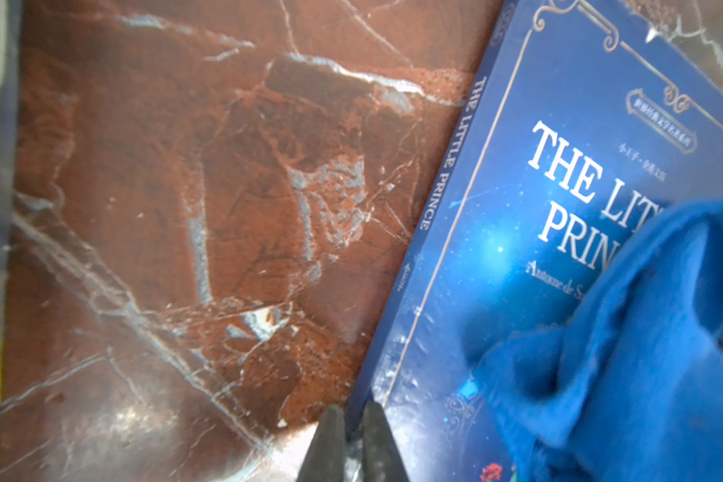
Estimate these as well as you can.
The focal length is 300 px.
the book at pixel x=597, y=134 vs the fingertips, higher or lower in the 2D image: higher
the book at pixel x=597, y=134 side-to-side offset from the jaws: right 9.2cm
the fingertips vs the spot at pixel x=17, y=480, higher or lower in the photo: higher
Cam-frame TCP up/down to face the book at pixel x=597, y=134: up
